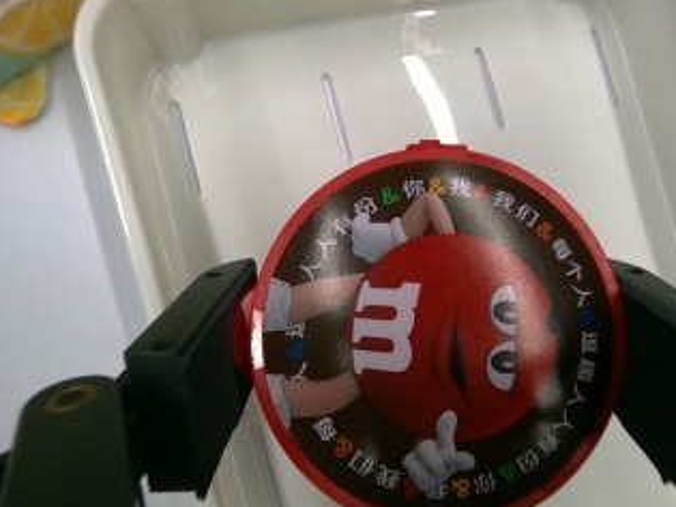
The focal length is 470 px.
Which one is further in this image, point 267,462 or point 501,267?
point 267,462

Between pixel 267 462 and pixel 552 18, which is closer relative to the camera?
pixel 267 462

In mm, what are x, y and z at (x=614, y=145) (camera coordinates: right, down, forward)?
(118, -46, 188)

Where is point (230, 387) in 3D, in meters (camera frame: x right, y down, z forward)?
(-0.018, 0.023, 0.082)

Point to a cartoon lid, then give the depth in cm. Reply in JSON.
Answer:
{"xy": [434, 340], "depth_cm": 7.5}

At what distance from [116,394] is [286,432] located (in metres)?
0.03

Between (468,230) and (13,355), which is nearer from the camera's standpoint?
(468,230)

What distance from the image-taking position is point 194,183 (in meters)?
0.17

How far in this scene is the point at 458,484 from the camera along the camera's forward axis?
0.07 m

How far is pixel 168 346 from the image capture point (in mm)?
69

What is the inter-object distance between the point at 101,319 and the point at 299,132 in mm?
94

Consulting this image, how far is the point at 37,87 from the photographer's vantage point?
163mm

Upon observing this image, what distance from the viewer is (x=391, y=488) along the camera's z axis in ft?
0.25

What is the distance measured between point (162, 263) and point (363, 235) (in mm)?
89

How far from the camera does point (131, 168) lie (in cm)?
13.9

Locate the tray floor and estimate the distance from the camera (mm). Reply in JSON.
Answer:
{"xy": [280, 125], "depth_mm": 174}

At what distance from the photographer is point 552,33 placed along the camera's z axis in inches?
7.41

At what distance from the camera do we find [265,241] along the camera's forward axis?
17.0cm

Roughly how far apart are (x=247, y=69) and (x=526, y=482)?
0.16 m
